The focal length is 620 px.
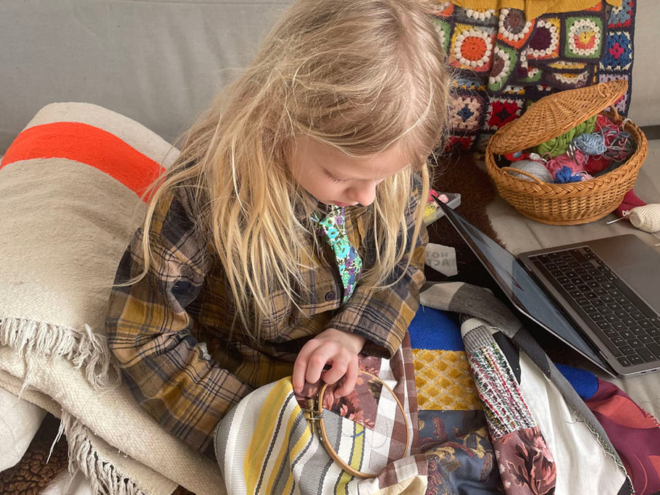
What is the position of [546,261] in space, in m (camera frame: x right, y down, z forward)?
(0.41, 0.03, 1.18)

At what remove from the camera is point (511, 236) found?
1272mm

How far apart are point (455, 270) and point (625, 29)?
0.71 metres

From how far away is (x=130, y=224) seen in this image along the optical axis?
104 centimetres

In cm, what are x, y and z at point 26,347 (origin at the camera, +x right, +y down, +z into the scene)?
(-38, 13, 79)

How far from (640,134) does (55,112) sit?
115 cm

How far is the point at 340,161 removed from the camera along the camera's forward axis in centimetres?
70

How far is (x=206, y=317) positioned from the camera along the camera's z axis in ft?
3.07

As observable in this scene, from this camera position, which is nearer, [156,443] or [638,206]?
[156,443]

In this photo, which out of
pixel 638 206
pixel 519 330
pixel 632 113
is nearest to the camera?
pixel 519 330

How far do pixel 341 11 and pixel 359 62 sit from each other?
0.07 m

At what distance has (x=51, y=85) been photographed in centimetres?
129

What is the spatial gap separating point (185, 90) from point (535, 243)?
802 mm

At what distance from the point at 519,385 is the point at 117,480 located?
0.58 m

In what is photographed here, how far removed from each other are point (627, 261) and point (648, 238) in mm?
109

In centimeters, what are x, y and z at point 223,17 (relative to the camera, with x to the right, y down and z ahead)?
(-22, -48, 130)

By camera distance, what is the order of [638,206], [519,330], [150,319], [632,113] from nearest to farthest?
[150,319]
[519,330]
[638,206]
[632,113]

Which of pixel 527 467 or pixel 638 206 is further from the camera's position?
pixel 638 206

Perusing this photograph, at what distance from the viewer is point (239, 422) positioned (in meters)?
0.81

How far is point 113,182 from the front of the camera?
1.06 m

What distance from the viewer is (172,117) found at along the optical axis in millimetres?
1358

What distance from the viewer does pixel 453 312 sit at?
1051 millimetres

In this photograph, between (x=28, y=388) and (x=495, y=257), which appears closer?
(x=28, y=388)
